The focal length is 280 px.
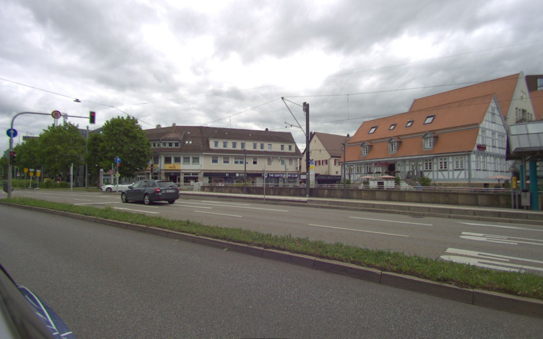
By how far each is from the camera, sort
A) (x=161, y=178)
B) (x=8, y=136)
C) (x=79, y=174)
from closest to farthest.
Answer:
1. (x=8, y=136)
2. (x=161, y=178)
3. (x=79, y=174)

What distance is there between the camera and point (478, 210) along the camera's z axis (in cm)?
1503

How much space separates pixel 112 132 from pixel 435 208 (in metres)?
43.4

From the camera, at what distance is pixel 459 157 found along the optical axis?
30331 millimetres

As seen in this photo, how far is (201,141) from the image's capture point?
180ft

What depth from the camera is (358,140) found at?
45.1 m

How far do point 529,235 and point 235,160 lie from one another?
48.0 meters

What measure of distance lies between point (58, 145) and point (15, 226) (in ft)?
199

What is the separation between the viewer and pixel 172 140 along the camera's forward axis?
5188cm

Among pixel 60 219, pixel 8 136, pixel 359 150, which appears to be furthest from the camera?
pixel 359 150

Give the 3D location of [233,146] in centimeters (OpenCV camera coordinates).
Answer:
(-654, -421, 5442)

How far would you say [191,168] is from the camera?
170ft

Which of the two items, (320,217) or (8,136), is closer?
(320,217)

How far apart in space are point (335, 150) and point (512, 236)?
194 ft

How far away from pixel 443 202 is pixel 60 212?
2015 centimetres

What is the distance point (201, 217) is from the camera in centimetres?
1175

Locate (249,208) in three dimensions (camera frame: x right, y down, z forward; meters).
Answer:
(-1.07, 2.26, 16.59)

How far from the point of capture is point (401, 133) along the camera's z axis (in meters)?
38.8

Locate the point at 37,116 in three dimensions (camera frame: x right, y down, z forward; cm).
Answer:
(-1598, -355, 1964)

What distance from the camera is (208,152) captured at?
52.2 metres

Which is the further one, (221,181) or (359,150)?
(221,181)

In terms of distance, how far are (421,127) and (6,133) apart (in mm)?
41476

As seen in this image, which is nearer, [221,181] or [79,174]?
[221,181]
